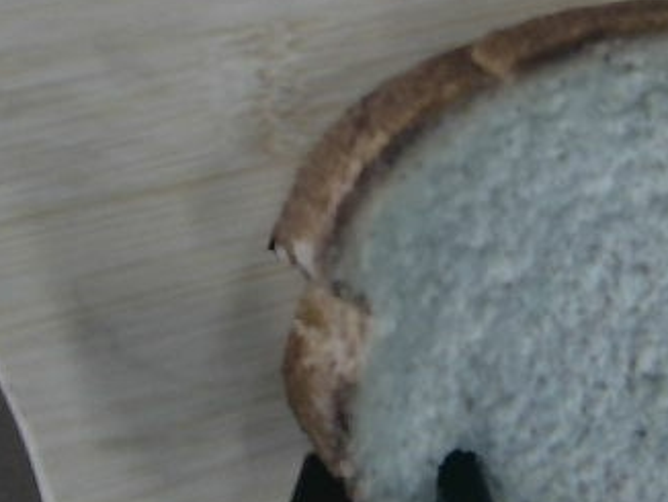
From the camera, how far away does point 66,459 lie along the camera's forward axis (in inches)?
5.52

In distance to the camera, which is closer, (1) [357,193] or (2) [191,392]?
(1) [357,193]

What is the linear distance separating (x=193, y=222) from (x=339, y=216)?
0.023 m

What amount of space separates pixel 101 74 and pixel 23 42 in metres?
0.010

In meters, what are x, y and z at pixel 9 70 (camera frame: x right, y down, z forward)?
(-0.041, -0.023, 0.118)

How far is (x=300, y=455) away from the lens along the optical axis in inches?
5.95

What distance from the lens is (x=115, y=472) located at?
5.63 inches

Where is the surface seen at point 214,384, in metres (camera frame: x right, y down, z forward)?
(-0.018, 0.020, 0.142)

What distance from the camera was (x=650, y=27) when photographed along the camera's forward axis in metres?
0.127

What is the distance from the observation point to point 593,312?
141 millimetres

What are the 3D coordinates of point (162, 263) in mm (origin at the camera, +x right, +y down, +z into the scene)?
(-24, 2, 133)

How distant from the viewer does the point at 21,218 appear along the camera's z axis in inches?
4.94

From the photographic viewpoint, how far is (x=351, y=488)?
13.4 cm

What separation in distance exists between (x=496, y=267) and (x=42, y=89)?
6.5cm

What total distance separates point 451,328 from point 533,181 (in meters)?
0.023

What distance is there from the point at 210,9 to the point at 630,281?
72mm

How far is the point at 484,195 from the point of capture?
12.7 cm

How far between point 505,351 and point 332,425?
0.027 metres

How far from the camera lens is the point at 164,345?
13.8cm
